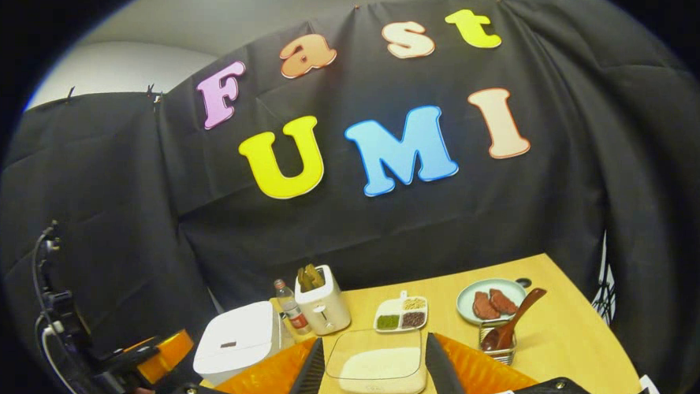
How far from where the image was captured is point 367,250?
958 millimetres

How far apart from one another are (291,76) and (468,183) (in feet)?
2.723

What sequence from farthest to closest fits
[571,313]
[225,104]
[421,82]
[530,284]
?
[225,104], [421,82], [530,284], [571,313]

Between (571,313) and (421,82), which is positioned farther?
(421,82)

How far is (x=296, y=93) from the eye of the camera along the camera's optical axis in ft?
2.973

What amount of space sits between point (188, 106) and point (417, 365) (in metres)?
1.411

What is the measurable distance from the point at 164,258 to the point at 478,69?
5.310 ft

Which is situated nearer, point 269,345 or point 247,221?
point 269,345

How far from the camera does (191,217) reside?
3.225ft

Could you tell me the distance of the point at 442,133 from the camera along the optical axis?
2.769ft

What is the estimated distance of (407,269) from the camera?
94.2cm

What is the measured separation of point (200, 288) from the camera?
0.964 m

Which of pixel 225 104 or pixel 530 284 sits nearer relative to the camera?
pixel 530 284

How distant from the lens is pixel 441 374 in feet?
0.289

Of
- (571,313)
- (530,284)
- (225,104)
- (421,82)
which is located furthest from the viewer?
(225,104)

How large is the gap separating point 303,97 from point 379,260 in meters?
0.782

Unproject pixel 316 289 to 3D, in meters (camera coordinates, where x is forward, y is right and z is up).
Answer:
(0.689, -0.102, -0.302)

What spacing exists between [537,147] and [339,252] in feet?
2.981

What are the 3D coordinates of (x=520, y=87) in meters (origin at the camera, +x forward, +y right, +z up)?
(0.733, 0.634, 0.521)

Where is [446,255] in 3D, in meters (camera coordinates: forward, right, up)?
(0.901, 0.372, -0.250)

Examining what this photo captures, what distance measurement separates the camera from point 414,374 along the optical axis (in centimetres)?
35.2

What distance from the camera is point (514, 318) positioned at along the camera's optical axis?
34.4cm

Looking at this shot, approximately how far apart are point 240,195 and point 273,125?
34.0 centimetres
